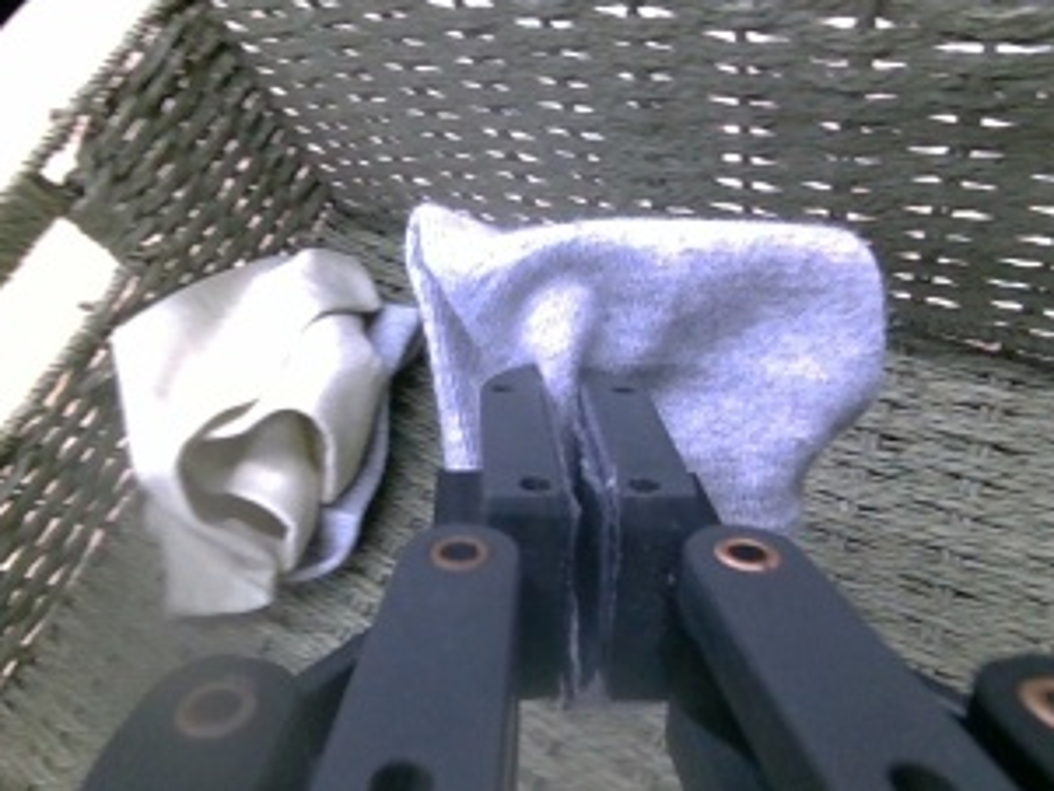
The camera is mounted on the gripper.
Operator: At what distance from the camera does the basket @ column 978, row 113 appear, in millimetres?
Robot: 164 mm
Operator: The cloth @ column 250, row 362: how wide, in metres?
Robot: 0.076 m
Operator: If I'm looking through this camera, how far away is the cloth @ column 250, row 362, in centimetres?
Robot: 23.8 cm
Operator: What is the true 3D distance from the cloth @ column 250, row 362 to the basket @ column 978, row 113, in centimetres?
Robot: 20.3 cm
